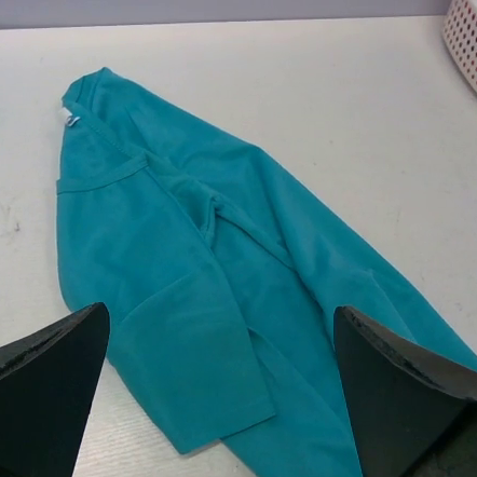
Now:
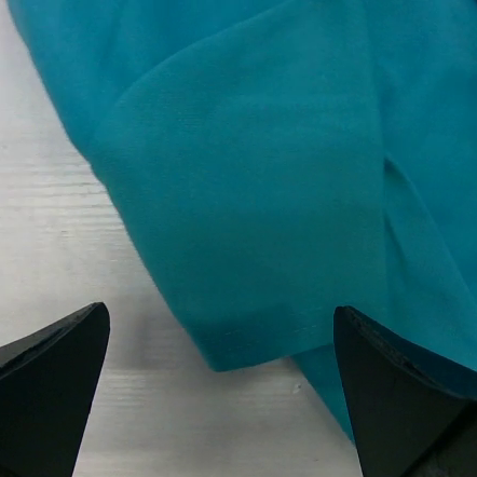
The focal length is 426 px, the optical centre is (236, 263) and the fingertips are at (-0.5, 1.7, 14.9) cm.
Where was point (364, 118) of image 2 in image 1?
[233, 313]
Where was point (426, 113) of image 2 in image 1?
[265, 306]
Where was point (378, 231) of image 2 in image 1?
[254, 363]
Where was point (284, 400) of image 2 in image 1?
[227, 476]
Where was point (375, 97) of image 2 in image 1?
[236, 304]
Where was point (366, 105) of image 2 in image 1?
[233, 307]
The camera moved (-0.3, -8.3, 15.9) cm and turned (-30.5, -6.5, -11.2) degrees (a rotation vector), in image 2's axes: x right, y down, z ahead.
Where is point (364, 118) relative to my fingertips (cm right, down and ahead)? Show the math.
Match in image 1: (233, 313)
Lens distortion: small
Corrected for the turn = (233, 313) rotated by (30.5, 6.5, 11.2) degrees = (298, 80)
Parallax in x = 298 - 364 = -66 px
Pixels from centre = 298 - 236 = 62 px
Depth = (focal length * move right - pixels from centre * move ahead) / parallax = (426 * (-0.3) - 62 * 15.9) / (-66) = (-127.8 - 985.8) / (-66) = -1113.6 / (-66) = 16.9 cm
Right of the camera = (x - centre x) * depth / focal length = (364 - 236) * 16.9 / 426 = 5.1 cm
Down from the camera = (y - centre y) * depth / focal length = (118 - 263) * 16.9 / 426 = -5.8 cm
From the fingertips = (right, down, depth) - fingertips = (5.1, -5.8, 16.9) - (-0.5, 1.7, 14.9) = (5.6, -7.5, 2.0) cm
Between the fingers? no
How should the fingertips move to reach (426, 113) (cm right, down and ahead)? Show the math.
Match in image 1: (265, 306)
Lens distortion: small
Corrected for the turn = (265, 306) rotated by (30.5, 6.5, 11.2) degrees = (334, 78)
Parallax in x = 334 - 426 = -92 px
Pixels from centre = 334 - 236 = 98 px
Depth = (focal length * move right - pixels from centre * move ahead) / parallax = (426 * (-0.3) - 98 * 15.9) / (-92) = (-127.8 - 1558.2) / (-92) = -1686 / (-92) = 18.3 cm
Right of the camera ~ 8.3 cm
Down from the camera ~ -6.6 cm
From the fingertips = (right, down, depth) - fingertips = (8.3, -6.6, 18.3) - (-0.5, 1.7, 14.9) = (8.8, -8.3, 3.4) cm
Between the fingers? no
